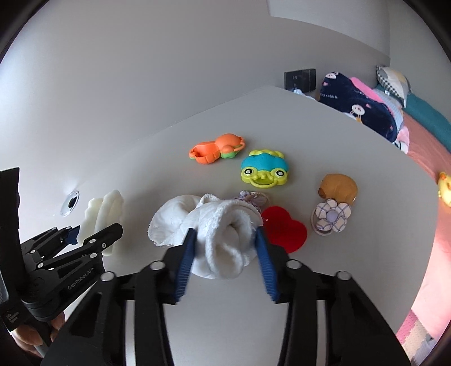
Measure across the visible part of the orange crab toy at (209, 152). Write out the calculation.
Real span: about 7.6 cm
Opposite edges: (191, 159), (244, 140)
Span in the image = sqrt((244 - 191)^2 + (159 - 140)^2) = 56 px
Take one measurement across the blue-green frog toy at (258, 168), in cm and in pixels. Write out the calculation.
Real span: about 5.4 cm
Opposite edges: (241, 168), (288, 168)
Span in the image = 288 - 241 = 47 px
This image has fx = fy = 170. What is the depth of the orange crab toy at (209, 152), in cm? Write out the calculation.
Depth = focal length * real span / span in the image = 170 * 7.6 / 56 = 23.1 cm
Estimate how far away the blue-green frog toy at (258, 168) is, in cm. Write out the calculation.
Depth = focal length * real span / span in the image = 170 * 5.4 / 47 = 19.5 cm
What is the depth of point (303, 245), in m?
0.149
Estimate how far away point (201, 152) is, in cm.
23.4
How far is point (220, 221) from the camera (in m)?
0.104
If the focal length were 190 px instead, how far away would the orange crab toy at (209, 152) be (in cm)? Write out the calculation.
Depth = focal length * real span / span in the image = 190 * 7.6 / 56 = 25.8 cm
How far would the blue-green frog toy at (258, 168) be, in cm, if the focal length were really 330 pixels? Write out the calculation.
Depth = focal length * real span / span in the image = 330 * 5.4 / 47 = 37.9 cm
